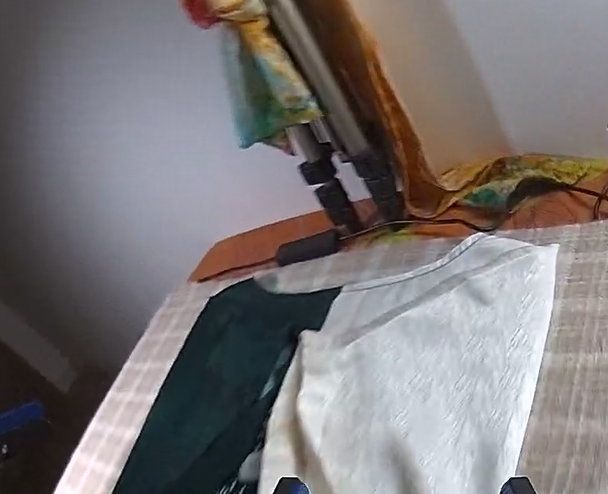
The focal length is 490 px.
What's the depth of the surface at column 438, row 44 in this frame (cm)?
Close to 32.7 cm.
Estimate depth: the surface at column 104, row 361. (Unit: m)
About 1.326 m from the camera.
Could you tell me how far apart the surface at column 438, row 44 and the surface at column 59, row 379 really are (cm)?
Approximately 162.8 cm.
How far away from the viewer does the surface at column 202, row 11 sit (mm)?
Roughly 305 mm.
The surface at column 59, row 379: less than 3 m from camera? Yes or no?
yes
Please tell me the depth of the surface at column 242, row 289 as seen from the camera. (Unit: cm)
Estimated at 44.5 cm.
